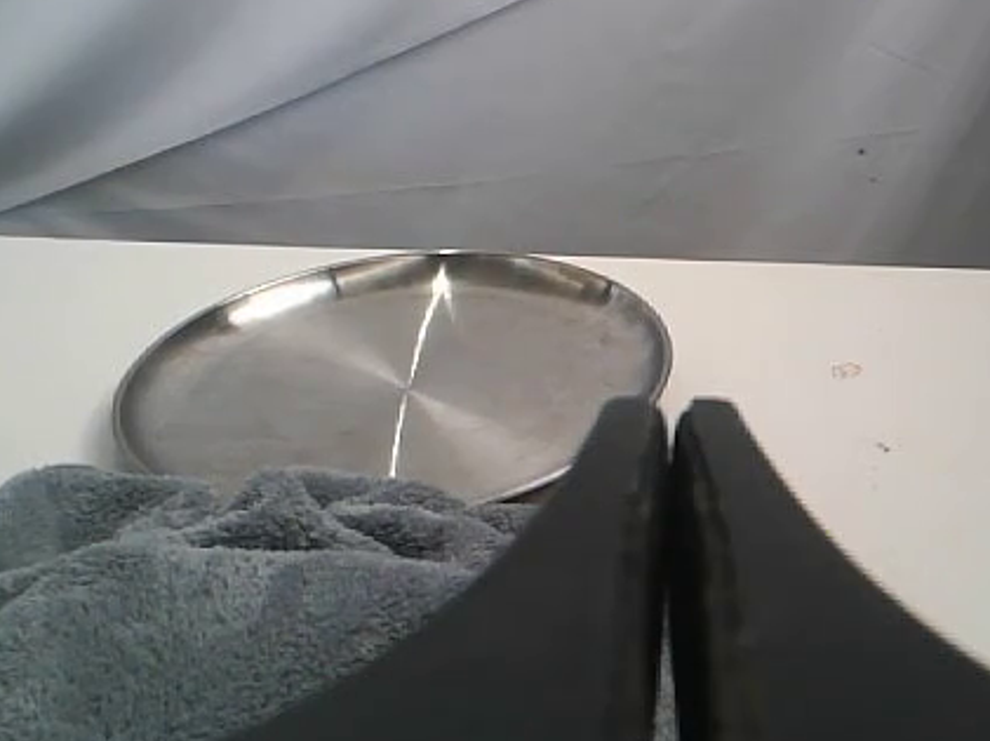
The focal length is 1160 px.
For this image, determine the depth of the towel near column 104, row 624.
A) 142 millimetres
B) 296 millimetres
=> B
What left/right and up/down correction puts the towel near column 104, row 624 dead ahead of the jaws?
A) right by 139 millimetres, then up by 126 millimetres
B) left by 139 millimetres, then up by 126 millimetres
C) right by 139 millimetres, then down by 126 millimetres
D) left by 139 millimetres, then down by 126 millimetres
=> D
